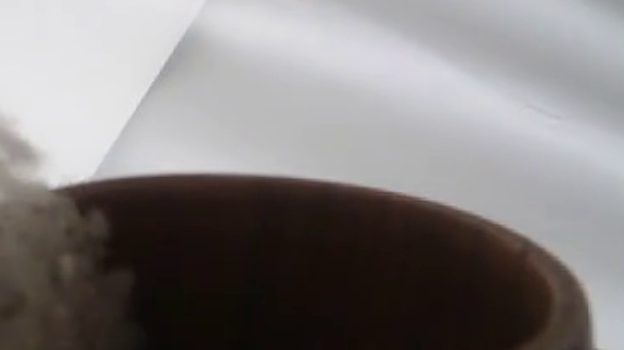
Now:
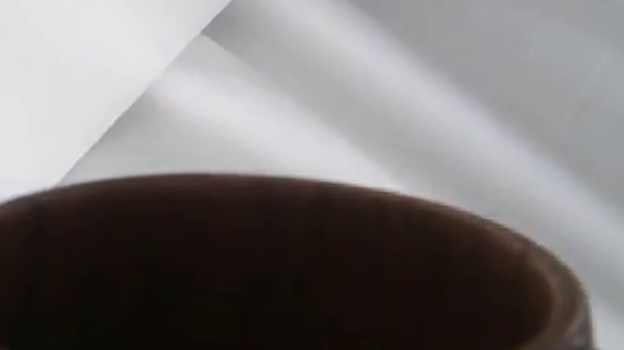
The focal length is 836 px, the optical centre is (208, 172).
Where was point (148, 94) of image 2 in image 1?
[193, 30]
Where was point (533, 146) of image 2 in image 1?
[610, 4]
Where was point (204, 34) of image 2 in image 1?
out of view
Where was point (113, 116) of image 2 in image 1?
[163, 59]
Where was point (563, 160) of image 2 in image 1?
out of view
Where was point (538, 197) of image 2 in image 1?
out of view
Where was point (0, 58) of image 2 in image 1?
[28, 17]
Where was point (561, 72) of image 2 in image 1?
out of view
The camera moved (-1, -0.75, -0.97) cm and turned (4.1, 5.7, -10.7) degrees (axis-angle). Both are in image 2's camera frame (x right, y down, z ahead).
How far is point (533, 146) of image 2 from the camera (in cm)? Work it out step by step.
Same point in image 1: (610, 4)
Lens distortion: small
Without the rotation = (610, 4) rotated by (-4.1, -5.7, 10.7) degrees = (527, 137)
Disparity in y = 137 - 146 = -9 px, too small to triangulate
Estimated depth ≈ 75.7 cm
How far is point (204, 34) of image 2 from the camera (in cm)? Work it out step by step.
Same point in image 1: out of view, so can't triangulate
Estimated depth ≈ 68.7 cm
